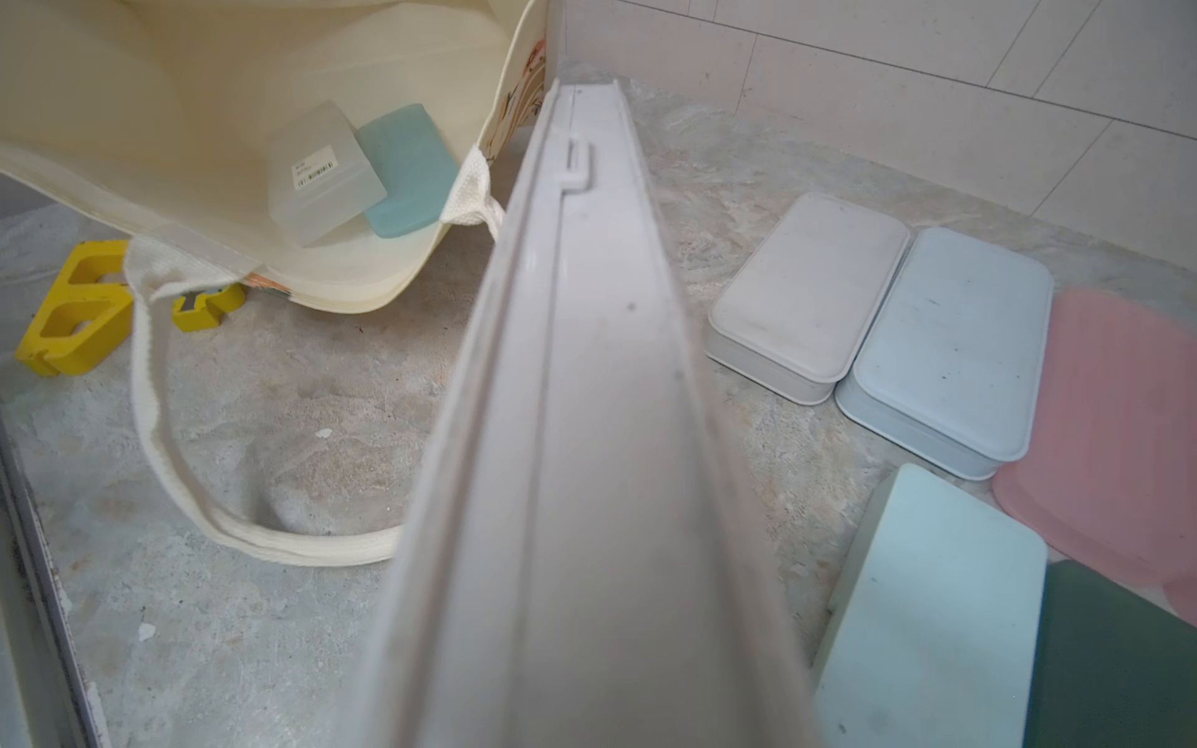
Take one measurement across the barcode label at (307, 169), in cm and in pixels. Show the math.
Real size: about 3.0 cm
Edges: (293, 178), (333, 155)
Size in pixels = sqrt((333 - 293)^2 + (178 - 155)^2) = 46 px
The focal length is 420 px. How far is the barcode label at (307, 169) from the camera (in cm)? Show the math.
Depth = focal length * real size / size in pixels = 420 * 3.0 / 46 = 27.4 cm
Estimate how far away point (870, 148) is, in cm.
46.2
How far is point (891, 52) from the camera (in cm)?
41.3
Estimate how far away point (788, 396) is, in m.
0.266
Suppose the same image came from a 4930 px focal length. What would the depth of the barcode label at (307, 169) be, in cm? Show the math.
Depth = focal length * real size / size in pixels = 4930 * 3.0 / 46 = 321.5 cm
